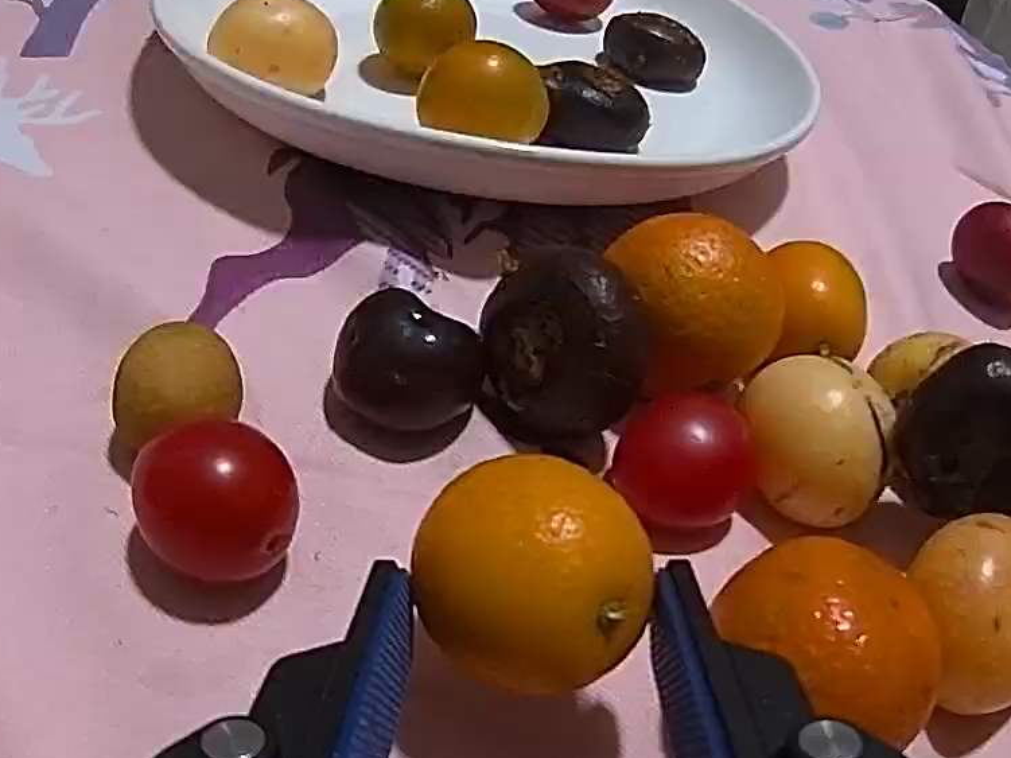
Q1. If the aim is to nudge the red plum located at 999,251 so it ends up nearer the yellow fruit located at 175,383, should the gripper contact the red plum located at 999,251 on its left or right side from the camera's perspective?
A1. right

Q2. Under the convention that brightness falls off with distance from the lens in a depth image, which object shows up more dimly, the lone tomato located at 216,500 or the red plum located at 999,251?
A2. the red plum

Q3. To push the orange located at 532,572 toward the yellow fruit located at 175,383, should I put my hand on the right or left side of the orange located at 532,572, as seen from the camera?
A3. right

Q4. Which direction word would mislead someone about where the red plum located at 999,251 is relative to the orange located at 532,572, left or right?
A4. left

